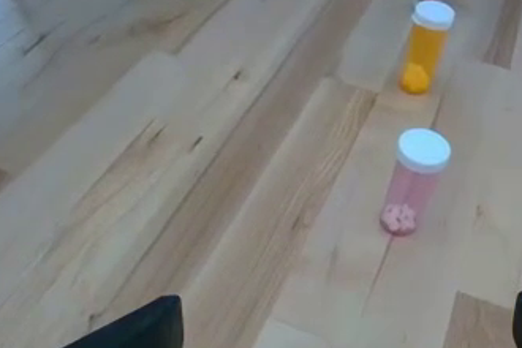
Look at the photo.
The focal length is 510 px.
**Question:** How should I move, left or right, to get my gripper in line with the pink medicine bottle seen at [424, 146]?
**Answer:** right

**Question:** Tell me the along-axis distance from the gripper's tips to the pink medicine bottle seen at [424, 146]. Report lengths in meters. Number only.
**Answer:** 0.16

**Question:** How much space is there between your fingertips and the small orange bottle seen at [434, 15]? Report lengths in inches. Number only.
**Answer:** 12

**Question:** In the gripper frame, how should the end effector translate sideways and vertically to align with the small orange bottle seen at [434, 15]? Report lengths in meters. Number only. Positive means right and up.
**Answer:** 0.08, 0.07

